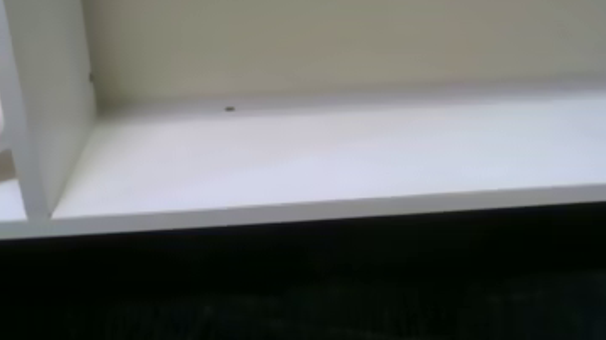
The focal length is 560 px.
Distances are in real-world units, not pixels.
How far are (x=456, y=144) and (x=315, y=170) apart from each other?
106 millimetres

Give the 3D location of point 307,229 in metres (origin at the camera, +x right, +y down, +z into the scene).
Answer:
(0.002, 0.049, 0.462)

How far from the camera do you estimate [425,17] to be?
48.4cm

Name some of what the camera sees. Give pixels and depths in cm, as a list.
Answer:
- shelf divider (26,43): 27.7 cm

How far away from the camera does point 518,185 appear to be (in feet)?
1.14

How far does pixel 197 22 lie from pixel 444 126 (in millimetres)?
210

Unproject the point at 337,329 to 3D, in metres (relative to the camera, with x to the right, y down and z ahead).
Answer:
(0.021, 0.102, 0.357)

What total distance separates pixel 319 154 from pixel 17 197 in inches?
7.67

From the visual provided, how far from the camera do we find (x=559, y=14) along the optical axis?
506 mm

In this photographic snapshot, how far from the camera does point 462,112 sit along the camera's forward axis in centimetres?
45.6

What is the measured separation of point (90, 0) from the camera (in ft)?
1.38

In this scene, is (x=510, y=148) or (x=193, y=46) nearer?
(x=510, y=148)

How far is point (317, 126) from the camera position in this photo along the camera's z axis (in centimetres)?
42.7

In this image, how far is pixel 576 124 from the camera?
439 millimetres

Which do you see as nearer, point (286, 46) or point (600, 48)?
point (286, 46)

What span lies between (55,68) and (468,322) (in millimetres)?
305

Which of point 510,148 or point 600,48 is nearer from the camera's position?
point 510,148

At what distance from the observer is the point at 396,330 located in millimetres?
358
